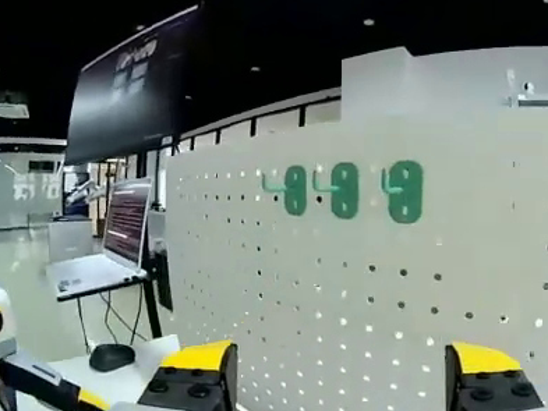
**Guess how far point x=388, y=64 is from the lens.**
About 253cm

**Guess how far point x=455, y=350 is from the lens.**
About 9cm

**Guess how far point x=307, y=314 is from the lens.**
About 26cm

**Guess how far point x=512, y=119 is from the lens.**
About 13cm

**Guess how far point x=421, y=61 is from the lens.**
About 238cm

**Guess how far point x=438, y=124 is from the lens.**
About 17cm

